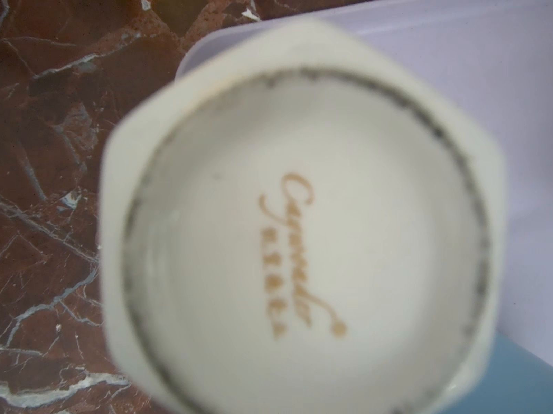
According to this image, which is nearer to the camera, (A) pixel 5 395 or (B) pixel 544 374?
(B) pixel 544 374

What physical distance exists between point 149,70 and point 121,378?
187mm

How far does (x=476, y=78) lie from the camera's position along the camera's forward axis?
0.452 feet

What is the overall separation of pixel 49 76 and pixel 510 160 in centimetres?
28.2

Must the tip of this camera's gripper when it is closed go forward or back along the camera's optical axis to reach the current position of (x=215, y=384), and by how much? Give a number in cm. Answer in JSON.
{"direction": "back", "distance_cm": 3.1}

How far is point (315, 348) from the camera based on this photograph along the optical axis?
5.77 inches

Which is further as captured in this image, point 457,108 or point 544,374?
point 457,108

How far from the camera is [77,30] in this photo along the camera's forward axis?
137mm

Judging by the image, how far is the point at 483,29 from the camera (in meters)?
0.136

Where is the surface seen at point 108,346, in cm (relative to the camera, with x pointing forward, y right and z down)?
(15.0, -11.1, 8.6)

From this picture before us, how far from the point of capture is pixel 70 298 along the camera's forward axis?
0.484 feet

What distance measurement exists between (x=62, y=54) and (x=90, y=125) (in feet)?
0.142

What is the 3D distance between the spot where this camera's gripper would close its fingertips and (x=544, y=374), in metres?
0.126

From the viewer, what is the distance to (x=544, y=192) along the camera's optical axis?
0.142 meters

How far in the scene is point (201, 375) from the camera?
0.114 meters

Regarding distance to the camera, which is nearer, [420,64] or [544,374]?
[544,374]

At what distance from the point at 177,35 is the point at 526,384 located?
0.241 metres

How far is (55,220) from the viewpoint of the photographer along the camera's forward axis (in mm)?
144

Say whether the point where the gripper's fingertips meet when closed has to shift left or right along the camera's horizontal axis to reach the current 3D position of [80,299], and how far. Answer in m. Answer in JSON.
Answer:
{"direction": "left", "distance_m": 0.124}

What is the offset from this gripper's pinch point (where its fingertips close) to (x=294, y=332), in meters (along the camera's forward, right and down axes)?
(0.052, 0.015, 0.023)

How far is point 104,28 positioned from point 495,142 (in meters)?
0.241

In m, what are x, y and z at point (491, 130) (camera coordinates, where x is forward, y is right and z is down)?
(0.140, 0.125, -0.042)

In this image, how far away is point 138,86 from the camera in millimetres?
139

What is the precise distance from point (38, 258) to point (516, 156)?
0.301 metres

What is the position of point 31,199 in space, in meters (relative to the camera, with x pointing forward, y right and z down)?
(0.143, -0.157, -0.004)
